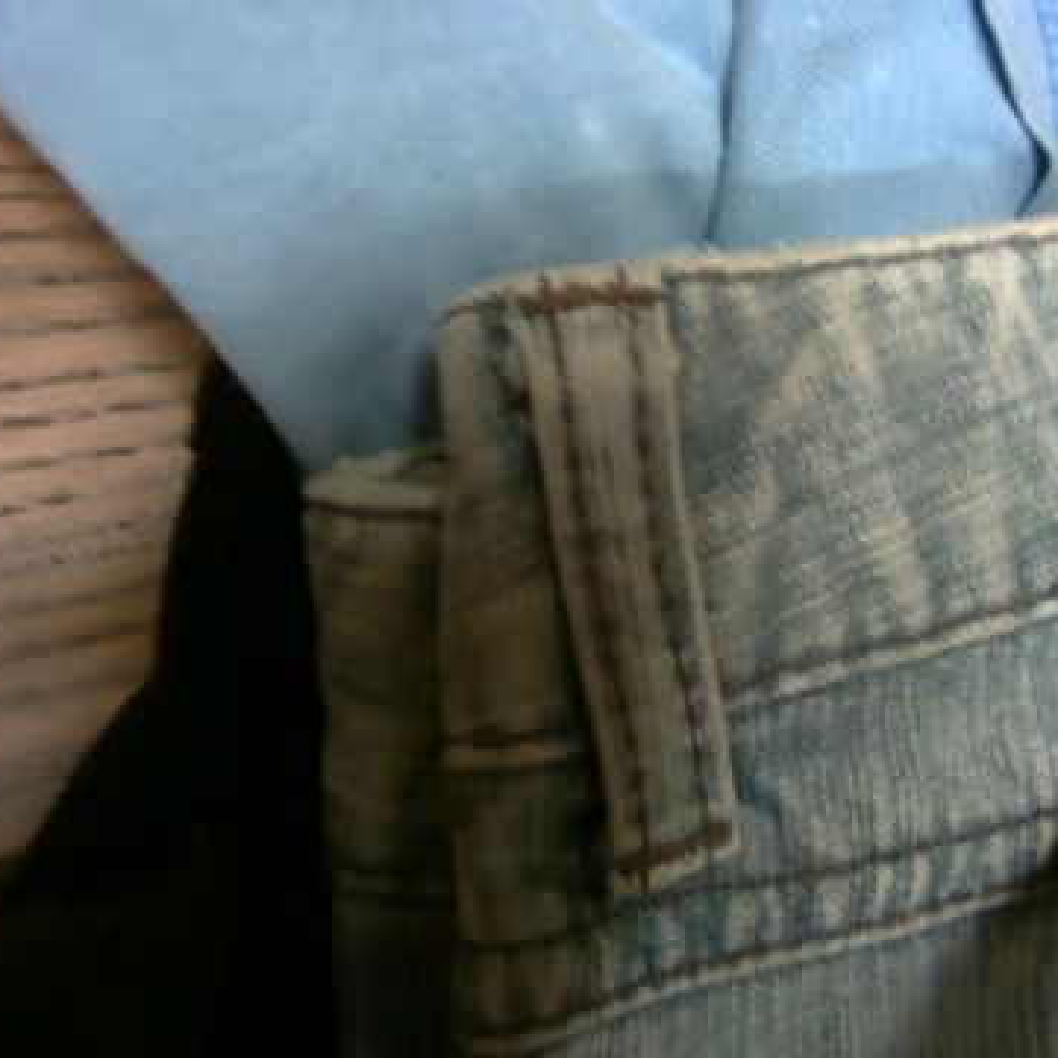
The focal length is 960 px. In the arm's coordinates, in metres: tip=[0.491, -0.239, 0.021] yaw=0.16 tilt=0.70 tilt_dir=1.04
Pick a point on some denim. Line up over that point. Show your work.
Denim: at (933, 553)
Spot straight below the gripper: (650, 875)
Error right in the image ≈ 0.024 m
Error up in the image ≈ 0.032 m
Image right, in the arm's axes = (cos(yaw), sin(yaw)) = (cos(0.16), sin(0.16)) = (0.987, 0.159)
Image up, in the arm's axes = (-sin(yaw), cos(yaw)) = (-0.159, 0.987)
Move = error right × image right + error up × image up = 0.024 × (0.987, 0.159) + 0.032 × (-0.159, 0.987) = (0.019, 0.035) m
Goal = tip + move = (0.491, -0.239) + (0.019, 0.035) = (0.510, -0.204) m
Distance to move = √(0.019² + 0.035²) = 0.040 m
Lined up before the move (within 0.02 m)? 0.040 ≥ 0.02, so no
